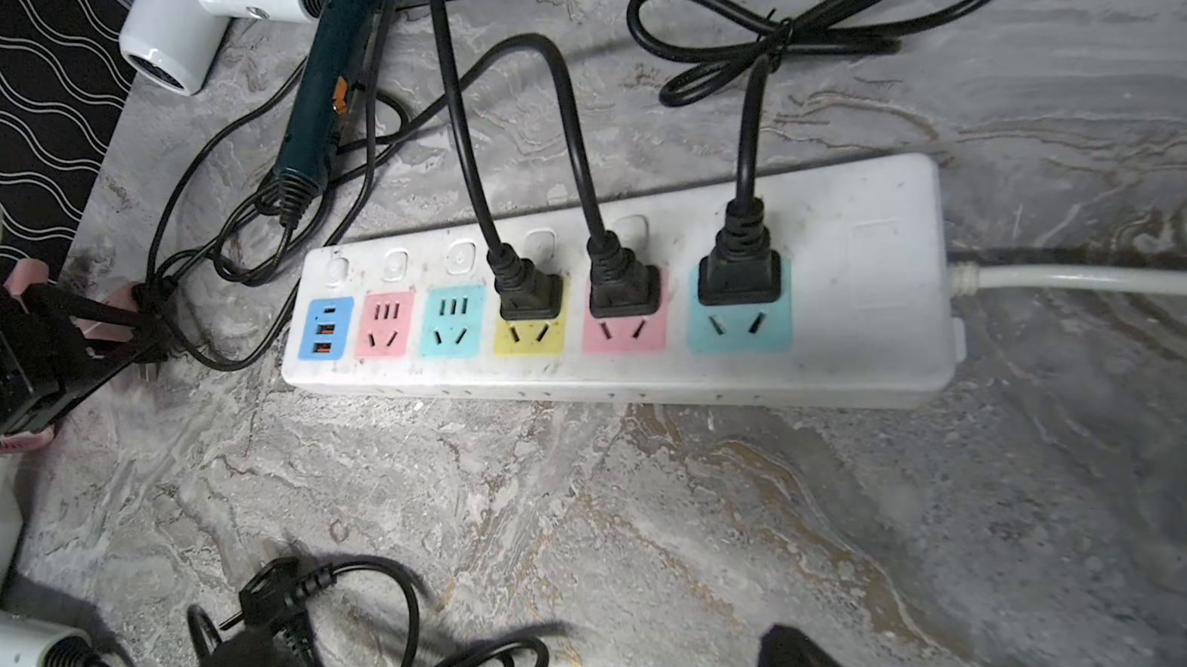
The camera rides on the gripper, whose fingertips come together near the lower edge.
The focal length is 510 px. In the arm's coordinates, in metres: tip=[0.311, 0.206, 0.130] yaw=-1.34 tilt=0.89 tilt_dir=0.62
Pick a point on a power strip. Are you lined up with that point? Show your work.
Power strip: at (838, 304)
Spot straight below the gripper: (666, 613)
Gap right in the picture ≈ 0.071 m
Gap up in the picture ≈ 0.094 m
Picture right, in the arm's axes = (cos(yaw), sin(yaw)) = (cos(-1.34), sin(-1.34)) = (0.229, -0.973)
Picture up, in the arm's axes = (-sin(yaw), cos(yaw)) = (0.973, 0.229)
Move = gap right · picture right + gap up · picture up = 0.071 · (0.229, -0.973) + 0.094 · (0.973, 0.229) = (0.108, -0.048) m
New position = tip + move = (0.311, 0.206) + (0.108, -0.048) = (0.419, 0.158) m
Distance to move = √(0.108² + (-0.048)²) = 0.118 m
Lined up (within 0.02 m)? 0.118 ≥ 0.02, so no
